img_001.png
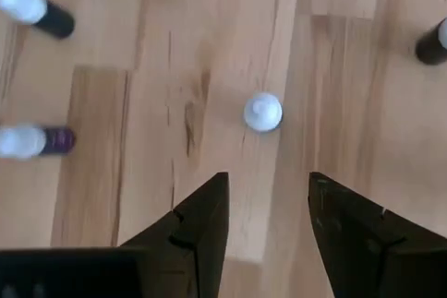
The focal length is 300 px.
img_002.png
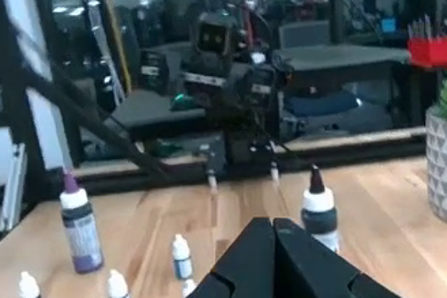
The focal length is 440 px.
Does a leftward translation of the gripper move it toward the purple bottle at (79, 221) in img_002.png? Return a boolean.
true
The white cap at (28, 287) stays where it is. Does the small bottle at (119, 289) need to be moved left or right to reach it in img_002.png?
left
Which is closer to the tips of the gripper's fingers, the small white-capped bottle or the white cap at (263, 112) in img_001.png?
the white cap
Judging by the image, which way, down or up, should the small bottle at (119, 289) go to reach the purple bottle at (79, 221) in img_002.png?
up
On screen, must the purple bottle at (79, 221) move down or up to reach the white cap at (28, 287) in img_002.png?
down
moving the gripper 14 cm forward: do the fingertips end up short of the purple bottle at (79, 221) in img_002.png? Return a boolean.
true
